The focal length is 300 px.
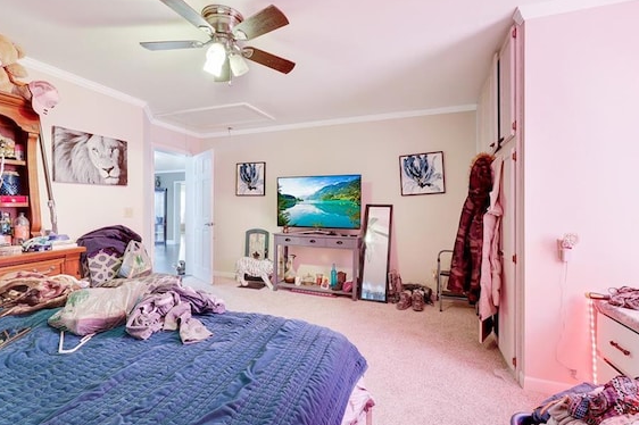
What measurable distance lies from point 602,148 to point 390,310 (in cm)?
244

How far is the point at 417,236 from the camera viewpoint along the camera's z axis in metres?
4.04

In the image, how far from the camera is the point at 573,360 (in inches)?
75.9

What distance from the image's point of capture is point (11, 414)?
2.43 ft

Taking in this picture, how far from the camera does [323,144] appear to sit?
4.46 meters

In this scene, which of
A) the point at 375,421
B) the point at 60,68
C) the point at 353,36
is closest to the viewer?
the point at 375,421

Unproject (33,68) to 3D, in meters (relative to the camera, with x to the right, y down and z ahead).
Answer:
(-2.52, -1.27, 2.55)

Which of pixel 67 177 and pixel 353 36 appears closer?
pixel 353 36

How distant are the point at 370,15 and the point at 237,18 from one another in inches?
34.4

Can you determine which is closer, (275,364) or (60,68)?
(275,364)

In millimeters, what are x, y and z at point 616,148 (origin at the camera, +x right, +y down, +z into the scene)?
(1777, -385, 1824)

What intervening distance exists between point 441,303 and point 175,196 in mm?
8141

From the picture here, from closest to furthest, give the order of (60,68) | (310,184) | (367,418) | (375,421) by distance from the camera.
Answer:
(367,418)
(375,421)
(60,68)
(310,184)

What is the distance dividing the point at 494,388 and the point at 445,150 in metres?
2.75

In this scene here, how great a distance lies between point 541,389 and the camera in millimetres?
1978

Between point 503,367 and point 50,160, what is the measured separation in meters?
4.20

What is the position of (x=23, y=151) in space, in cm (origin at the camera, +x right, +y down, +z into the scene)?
(-250, -51, 245)

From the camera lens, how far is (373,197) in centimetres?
423

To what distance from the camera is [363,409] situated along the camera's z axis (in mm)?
1261

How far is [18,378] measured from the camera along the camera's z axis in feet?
2.90

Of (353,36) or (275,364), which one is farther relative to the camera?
(353,36)

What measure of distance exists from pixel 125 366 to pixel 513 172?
240 cm

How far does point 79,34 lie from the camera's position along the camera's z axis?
2159mm
